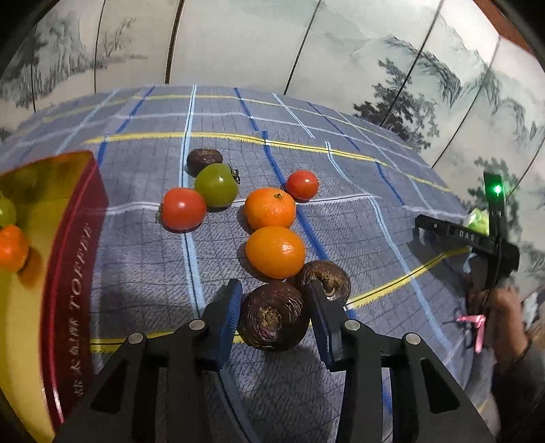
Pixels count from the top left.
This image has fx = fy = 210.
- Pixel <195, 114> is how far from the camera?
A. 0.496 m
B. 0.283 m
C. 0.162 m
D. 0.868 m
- B
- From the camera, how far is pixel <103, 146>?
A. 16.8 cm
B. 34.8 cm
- A
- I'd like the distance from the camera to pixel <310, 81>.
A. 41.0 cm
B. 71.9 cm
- B
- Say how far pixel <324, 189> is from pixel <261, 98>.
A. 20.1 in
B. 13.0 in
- B
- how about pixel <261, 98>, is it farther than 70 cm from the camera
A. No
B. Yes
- A
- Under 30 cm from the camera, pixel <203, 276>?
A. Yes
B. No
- A
